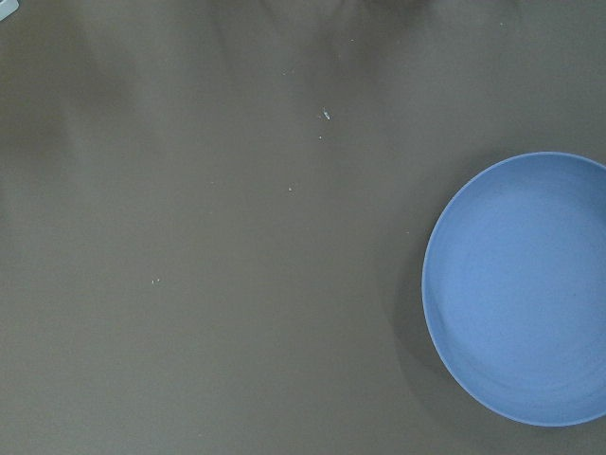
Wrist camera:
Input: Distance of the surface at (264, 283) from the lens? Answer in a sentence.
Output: Looking through the camera, the surface at (264, 283) is about 37 cm away.
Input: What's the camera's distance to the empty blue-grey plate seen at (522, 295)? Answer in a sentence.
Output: From the lens, the empty blue-grey plate seen at (522, 295) is about 37 cm away.
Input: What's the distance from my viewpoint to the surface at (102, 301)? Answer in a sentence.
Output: The camera sees the surface at (102, 301) at a depth of 35 cm.
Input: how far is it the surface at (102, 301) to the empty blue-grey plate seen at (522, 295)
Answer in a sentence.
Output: The real-world distance between the surface at (102, 301) and the empty blue-grey plate seen at (522, 295) is approximately 35 cm.
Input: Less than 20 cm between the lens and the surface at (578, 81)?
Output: no
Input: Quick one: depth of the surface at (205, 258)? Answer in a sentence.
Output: Along the camera's viewing axis, the surface at (205, 258) is 36 cm out.
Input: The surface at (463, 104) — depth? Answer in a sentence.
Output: The surface at (463, 104) appears at a camera distance of 39 cm.
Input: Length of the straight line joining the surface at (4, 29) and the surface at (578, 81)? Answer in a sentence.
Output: From the surface at (4, 29) to the surface at (578, 81) it is 50 cm.
